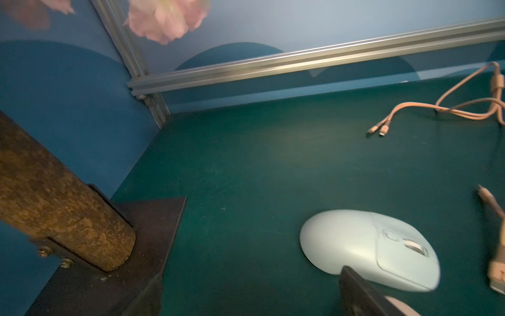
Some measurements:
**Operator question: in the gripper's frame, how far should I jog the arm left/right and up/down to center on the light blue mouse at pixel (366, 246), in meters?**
Move the gripper 0.100 m right and 0.033 m down.

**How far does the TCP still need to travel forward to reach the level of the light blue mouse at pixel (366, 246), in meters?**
Roughly 0.045 m.

